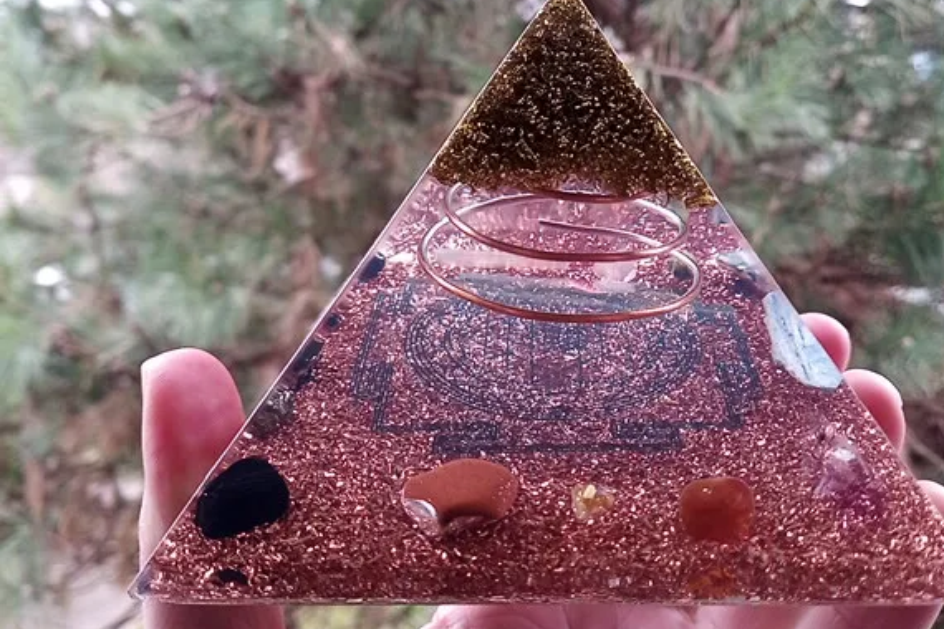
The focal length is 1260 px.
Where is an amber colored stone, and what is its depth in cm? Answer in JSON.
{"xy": [461, 494], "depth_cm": 20.1}
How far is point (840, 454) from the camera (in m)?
0.209
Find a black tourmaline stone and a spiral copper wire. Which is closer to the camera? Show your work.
Black tourmaline stone: pixel (242, 499), depth ≈ 19.9 cm
Spiral copper wire: pixel (563, 254), depth ≈ 23.1 cm
Comparison: 19.9 < 23.1
Closer: black tourmaline stone
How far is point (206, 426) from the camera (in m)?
0.228
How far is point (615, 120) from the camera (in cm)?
21.9
